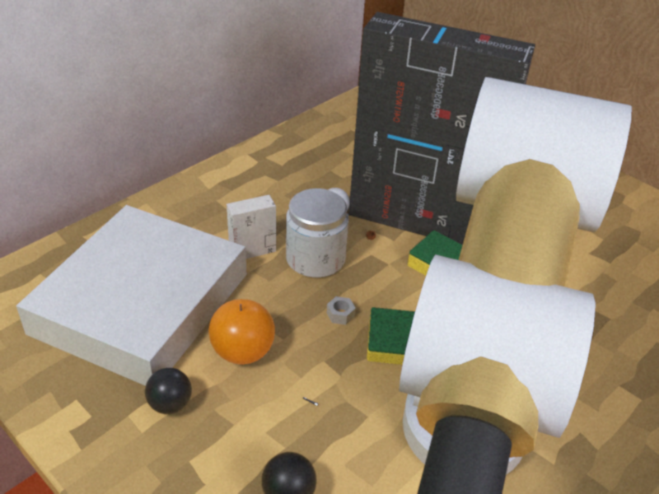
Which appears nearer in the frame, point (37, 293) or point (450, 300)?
point (450, 300)

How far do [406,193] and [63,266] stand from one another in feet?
1.555

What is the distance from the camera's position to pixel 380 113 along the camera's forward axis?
1.005 meters

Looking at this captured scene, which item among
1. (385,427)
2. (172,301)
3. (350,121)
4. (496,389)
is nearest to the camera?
(496,389)

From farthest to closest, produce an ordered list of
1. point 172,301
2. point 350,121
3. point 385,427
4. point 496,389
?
1. point 350,121
2. point 172,301
3. point 385,427
4. point 496,389

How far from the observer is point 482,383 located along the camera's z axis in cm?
49.3

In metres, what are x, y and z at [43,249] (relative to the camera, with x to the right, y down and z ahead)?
(-0.401, 0.003, 1.053)

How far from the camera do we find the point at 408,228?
1112 millimetres

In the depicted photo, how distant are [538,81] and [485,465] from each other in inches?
37.63

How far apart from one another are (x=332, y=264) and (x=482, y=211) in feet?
1.505

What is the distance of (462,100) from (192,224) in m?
0.430

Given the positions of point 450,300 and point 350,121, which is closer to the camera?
point 450,300

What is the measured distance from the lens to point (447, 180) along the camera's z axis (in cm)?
103.4

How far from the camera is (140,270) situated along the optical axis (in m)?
0.954

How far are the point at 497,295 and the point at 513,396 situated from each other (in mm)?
69

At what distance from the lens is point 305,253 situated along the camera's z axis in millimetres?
1002

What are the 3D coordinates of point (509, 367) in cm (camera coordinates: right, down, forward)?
(12.0, 8.0, 50.0)

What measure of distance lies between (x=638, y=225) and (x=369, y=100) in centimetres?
47.7

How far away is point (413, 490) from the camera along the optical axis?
798 mm

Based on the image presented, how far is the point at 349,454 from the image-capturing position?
0.828 metres

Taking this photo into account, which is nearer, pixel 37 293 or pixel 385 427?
pixel 385 427

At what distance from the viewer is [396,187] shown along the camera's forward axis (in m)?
1.072

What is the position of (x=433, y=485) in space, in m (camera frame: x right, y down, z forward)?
(0.066, 0.151, 0.477)
